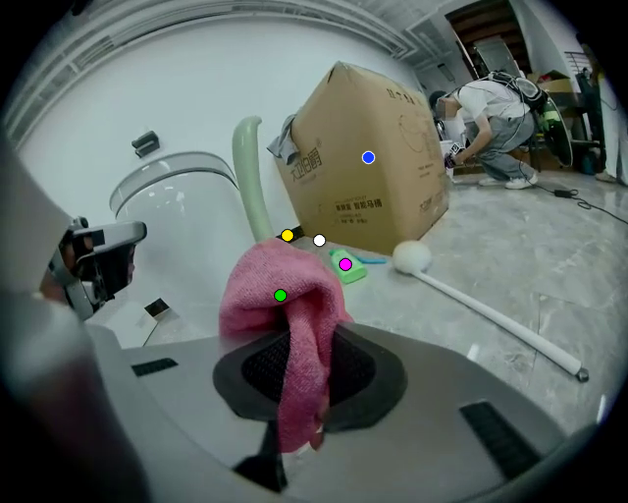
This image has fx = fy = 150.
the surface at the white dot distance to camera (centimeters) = 93
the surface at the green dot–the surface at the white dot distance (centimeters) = 85
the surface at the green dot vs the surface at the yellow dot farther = surface at the yellow dot
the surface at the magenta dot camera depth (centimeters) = 48
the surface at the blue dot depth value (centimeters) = 39
